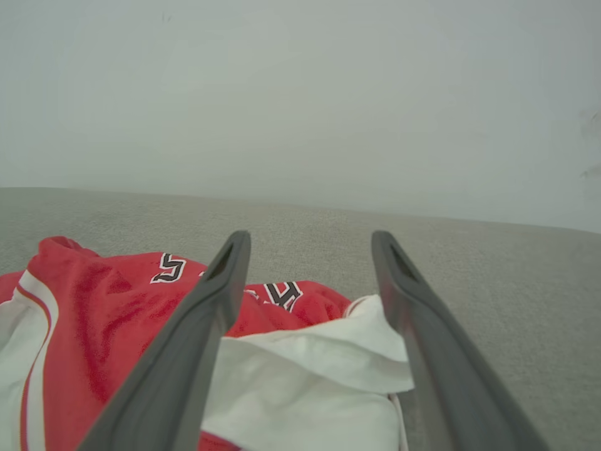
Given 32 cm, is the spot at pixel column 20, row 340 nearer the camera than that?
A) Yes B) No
A

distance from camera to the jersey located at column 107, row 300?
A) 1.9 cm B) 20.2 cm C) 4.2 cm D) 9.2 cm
B

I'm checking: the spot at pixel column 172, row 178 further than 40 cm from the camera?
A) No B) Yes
B

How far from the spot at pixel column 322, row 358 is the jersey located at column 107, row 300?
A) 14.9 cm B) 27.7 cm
A

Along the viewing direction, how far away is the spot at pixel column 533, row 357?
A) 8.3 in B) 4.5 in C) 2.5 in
A

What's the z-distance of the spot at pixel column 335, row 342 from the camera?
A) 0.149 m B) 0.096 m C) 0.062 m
A

